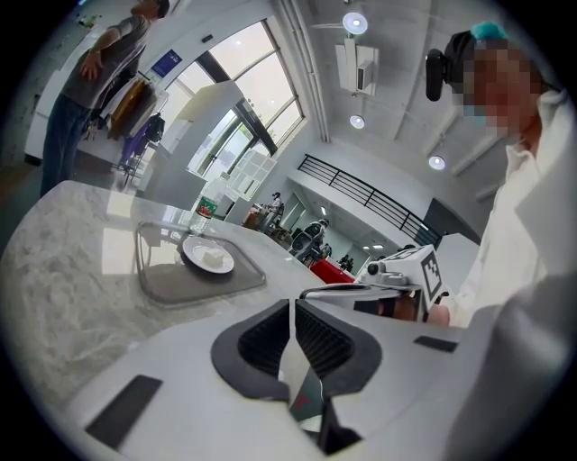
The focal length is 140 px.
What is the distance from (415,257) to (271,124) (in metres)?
4.83

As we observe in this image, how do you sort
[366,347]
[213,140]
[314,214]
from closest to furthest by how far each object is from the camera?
[366,347], [213,140], [314,214]

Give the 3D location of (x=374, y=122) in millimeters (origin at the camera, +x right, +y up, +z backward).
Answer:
(3062, 3925, -3649)

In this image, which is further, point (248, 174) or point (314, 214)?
point (314, 214)

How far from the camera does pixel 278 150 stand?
4.17 meters

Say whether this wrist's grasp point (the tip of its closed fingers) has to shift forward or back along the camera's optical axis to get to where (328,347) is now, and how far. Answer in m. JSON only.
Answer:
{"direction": "back", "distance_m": 0.046}

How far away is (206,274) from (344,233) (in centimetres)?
632.4

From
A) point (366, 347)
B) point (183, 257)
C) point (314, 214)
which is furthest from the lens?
point (314, 214)

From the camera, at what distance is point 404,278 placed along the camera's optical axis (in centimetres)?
13.2

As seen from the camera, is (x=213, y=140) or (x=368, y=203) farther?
(x=368, y=203)

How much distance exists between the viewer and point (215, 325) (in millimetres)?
194

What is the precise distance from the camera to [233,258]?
44.7cm

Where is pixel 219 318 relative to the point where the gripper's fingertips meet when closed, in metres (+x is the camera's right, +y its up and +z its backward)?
(-0.142, -0.115, -0.104)

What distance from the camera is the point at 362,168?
4.38 metres

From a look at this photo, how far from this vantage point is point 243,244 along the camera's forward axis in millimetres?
619

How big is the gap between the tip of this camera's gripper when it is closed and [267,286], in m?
0.35

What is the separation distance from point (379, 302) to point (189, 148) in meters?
1.90

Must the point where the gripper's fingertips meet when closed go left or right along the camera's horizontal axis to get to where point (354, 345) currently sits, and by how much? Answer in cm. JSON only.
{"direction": "right", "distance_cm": 2.0}

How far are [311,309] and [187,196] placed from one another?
203.5cm

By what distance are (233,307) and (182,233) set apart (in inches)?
11.08

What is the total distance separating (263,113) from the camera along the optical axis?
315.6 cm

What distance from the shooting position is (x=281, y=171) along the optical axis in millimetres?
4612

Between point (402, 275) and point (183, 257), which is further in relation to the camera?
point (183, 257)

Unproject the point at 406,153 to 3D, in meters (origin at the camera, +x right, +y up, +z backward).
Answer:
(4.401, 2.909, -3.785)

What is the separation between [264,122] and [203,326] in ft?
15.43

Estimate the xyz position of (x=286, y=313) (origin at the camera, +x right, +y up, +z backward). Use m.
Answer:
(-0.003, -0.065, -0.095)

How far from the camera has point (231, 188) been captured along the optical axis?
9.637 ft
